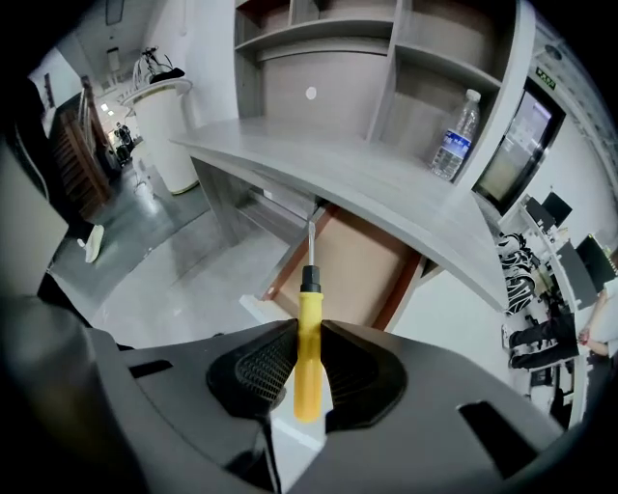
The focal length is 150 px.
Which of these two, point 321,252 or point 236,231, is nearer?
point 321,252

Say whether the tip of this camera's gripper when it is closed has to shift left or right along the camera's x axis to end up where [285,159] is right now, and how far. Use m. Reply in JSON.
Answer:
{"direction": "left", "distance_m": 0.029}

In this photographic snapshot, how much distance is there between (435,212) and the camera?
147 millimetres

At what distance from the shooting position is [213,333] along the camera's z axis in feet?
2.096

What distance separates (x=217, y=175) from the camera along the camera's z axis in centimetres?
60.0

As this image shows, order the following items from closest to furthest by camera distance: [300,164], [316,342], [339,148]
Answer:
[316,342] < [300,164] < [339,148]

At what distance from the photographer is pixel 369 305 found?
23.9 cm

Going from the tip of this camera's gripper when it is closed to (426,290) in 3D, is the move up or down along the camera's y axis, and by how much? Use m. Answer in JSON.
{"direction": "down", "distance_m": 0.135}

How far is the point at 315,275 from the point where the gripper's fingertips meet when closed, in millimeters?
34

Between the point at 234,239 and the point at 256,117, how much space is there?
0.742 meters

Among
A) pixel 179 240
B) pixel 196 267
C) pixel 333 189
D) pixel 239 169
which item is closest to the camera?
pixel 333 189

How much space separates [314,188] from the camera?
152 millimetres

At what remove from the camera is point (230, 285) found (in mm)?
807

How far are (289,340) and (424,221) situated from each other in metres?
0.171

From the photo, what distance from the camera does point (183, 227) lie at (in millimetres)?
658

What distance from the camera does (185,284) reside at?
0.760 meters

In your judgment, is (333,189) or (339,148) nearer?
(333,189)

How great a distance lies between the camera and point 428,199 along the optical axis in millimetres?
167

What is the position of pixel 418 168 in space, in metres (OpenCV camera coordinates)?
(0.243, -0.179, 0.258)

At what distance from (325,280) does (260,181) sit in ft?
0.781

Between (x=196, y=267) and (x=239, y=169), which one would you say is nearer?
(x=239, y=169)

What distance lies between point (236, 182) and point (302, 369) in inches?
34.13

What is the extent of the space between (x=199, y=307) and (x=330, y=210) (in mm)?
920

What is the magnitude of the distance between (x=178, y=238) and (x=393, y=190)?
986 mm

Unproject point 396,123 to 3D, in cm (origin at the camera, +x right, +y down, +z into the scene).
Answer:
(26.9, -38.9, 33.3)

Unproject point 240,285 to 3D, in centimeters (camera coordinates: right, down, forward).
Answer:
(-41.8, 22.4, 81.6)

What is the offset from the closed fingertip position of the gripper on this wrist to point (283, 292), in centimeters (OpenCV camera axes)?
(-4.3, 3.1, 15.7)
